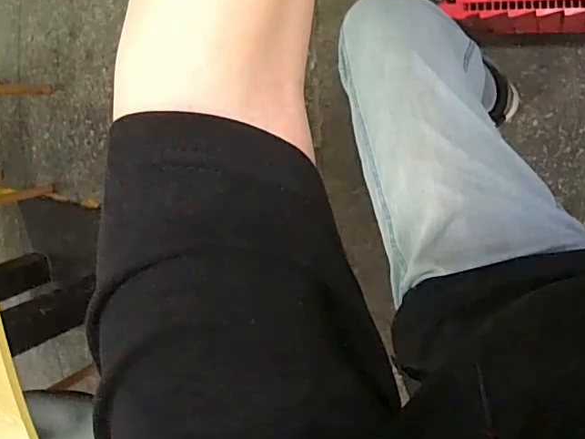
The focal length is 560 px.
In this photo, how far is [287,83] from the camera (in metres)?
0.20

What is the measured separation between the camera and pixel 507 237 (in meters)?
0.53

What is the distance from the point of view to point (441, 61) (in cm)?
53.2

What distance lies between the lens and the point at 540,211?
53.6cm

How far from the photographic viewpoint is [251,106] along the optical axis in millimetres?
186

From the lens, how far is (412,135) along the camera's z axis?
52.8cm

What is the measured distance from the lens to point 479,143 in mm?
529

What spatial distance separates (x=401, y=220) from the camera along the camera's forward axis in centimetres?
55.4

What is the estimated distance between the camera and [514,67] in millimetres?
961
